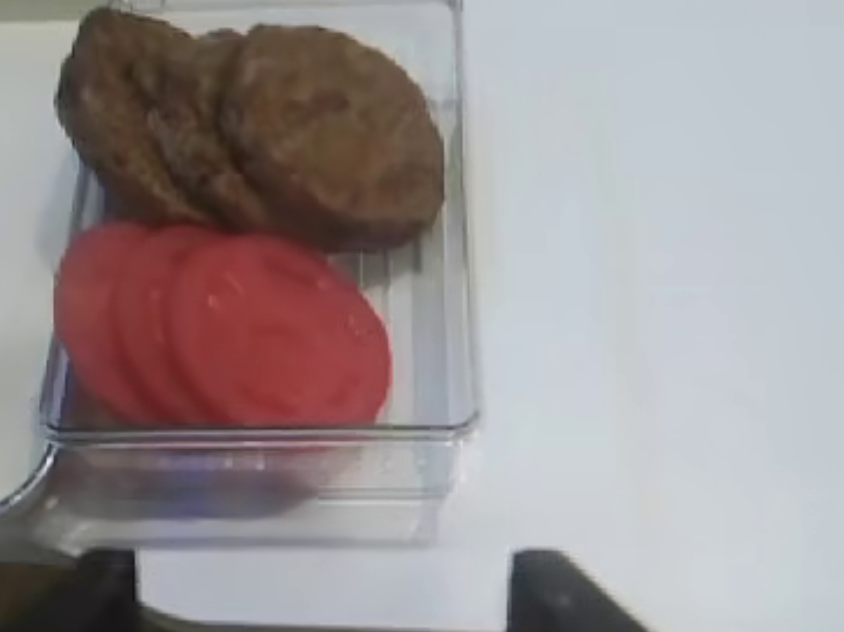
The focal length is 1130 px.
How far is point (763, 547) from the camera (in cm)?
36.3
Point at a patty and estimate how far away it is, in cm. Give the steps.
Location: (326, 121)
Opposite edges: (233, 64), (441, 208)
Apparent size = sqrt((441 - 233)**2 + (208 - 64)**2) = 253 px
Actual size ~ 8.9 cm
Depth = focal length * actual size / apparent size = 1130 * 8.9 / 253 = 39.8 cm
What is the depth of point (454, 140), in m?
0.442
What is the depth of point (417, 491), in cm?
37.8
